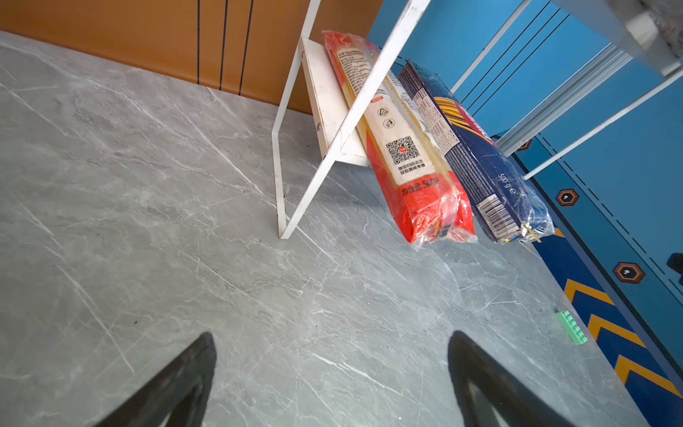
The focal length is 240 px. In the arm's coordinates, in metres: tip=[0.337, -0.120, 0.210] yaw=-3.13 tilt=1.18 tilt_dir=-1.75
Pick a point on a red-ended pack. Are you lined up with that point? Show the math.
Red-ended pack: at (425, 194)
Spot straight below the gripper: (245, 388)
Gap right in the image ≈ 0.083 m
Gap up in the image ≈ 0.107 m
Image right, in the arm's axes = (cos(yaw), sin(yaw)) = (cos(-3.13), sin(-3.13)) = (-1.000, -0.012)
Image up, in the arm's axes = (-sin(yaw), cos(yaw)) = (0.012, -1.000)
Move = gap right × image right + gap up × image up = 0.083 × (-1.000, -0.012) + 0.107 × (0.012, -1.000) = (-0.082, -0.108) m
Goal = tip + move = (0.337, -0.120) + (-0.082, -0.108) = (0.255, -0.228) m
Length of the move = √((-0.082)² + (-0.108)²) = 0.136 m
Lined up (within 0.02 m)? 0.136 ≥ 0.02, so no
